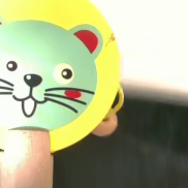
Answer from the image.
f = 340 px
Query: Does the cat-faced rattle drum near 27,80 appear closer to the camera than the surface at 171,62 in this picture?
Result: Yes
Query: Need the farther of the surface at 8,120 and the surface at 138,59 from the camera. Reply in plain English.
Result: The surface at 138,59 is deeper.
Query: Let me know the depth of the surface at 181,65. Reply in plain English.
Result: I'd say 17 centimeters.
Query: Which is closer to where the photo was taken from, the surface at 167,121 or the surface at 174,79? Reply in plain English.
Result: Going with the surface at 174,79.
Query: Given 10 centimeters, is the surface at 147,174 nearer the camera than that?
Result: No
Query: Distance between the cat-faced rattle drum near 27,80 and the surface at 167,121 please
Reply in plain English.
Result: approx 16 centimeters
